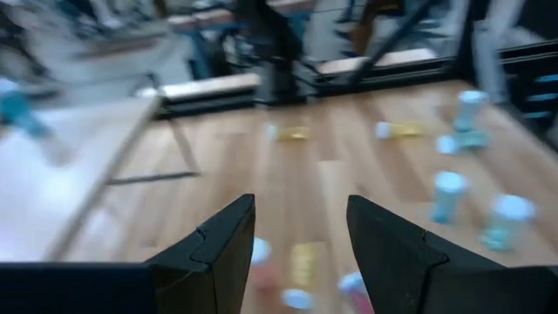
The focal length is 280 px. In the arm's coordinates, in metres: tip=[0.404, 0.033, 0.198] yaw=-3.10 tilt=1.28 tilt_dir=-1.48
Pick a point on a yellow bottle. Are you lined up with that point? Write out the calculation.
Yellow bottle: at (407, 129)
Going straight down, the gripper lands: below the image
Error right in the image ≈ 0.164 m
Error up in the image ≈ 0.317 m
Image right, in the arm's axes = (cos(yaw), sin(yaw)) = (cos(-3.10), sin(-3.10)) = (-0.999, -0.042)
Image up, in the arm's axes = (-sin(yaw), cos(yaw)) = (0.042, -0.999)
Move = error right · image right + error up · image up = 0.164 · (-0.999, -0.042) + 0.317 · (0.042, -0.999) = (-0.151, -0.324) m
New position = tip + move = (0.404, 0.033) + (-0.151, -0.324) = (0.253, -0.291) m
Distance to move = √((-0.151)² + (-0.324)²) = 0.357 m
Lined up (within 0.02 m)? 0.357 ≥ 0.02, so no
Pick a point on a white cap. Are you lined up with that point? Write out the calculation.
White cap: at (514, 208)
Going straight down, the gripper lands: below the image
Error right in the image ≈ 0.185 m
Error up in the image ≈ 0.104 m
Image right, in the arm's axes = (cos(yaw), sin(yaw)) = (cos(-3.10), sin(-3.10)) = (-0.999, -0.042)
Image up, in the arm's axes = (-sin(yaw), cos(yaw)) = (0.042, -0.999)
Move = error right · image right + error up · image up = 0.185 · (-0.999, -0.042) + 0.104 · (0.042, -0.999) = (-0.180, -0.112) m
New position = tip + move = (0.404, 0.033) + (-0.180, -0.112) = (0.224, -0.079) m
Distance to move = √((-0.180)² + (-0.112)²) = 0.212 m
Lined up (within 0.02 m)? 0.212 ≥ 0.02, so no
